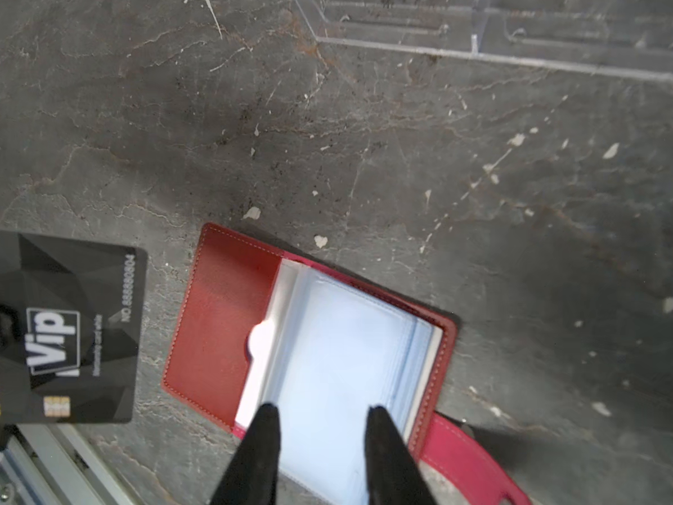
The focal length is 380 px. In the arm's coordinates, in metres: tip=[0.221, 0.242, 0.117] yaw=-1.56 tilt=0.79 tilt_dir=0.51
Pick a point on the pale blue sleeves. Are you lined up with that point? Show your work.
Pale blue sleeves: at (344, 354)
Where the gripper would land, going straight down: (409, 357)
Gap right in the picture ≈ -0.033 m
Gap up in the picture ≈ 0.000 m
Picture right, in the arm's axes = (cos(yaw), sin(yaw)) = (cos(-1.56), sin(-1.56)) = (0.011, -1.000)
Picture up, in the arm's axes = (-sin(yaw), cos(yaw)) = (1.000, 0.011)
Move = gap right * picture right + gap up * picture up = -0.033 * (0.011, -1.000) + 0.000 * (1.000, 0.011) = (0.000, 0.033) m
Goal = tip + move = (0.221, 0.242) + (0.000, 0.033) = (0.221, 0.275) m
Length of the move = sqrt(0.000^2 + 0.033^2) = 0.033 m
Lined up (within 0.02 m)? 0.033 >= 0.02, so no
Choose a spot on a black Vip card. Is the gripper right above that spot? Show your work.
Black Vip card: at (70, 336)
Where the gripper would land, going straight down: (409, 357)
Gap right in the picture ≈ -0.092 m
Gap up in the picture ≈ 0.016 m
Picture right, in the arm's axes = (cos(yaw), sin(yaw)) = (cos(-1.56), sin(-1.56)) = (0.011, -1.000)
Picture up, in the arm's axes = (-sin(yaw), cos(yaw)) = (1.000, 0.011)
Move = gap right * picture right + gap up * picture up = -0.092 * (0.011, -1.000) + 0.016 * (1.000, 0.011) = (0.015, 0.092) m
Goal = tip + move = (0.221, 0.242) + (0.015, 0.092) = (0.236, 0.334) m
Length of the move = sqrt(0.015^2 + 0.092^2) = 0.093 m
Lined up (within 0.02 m)? 0.093 >= 0.02, so no
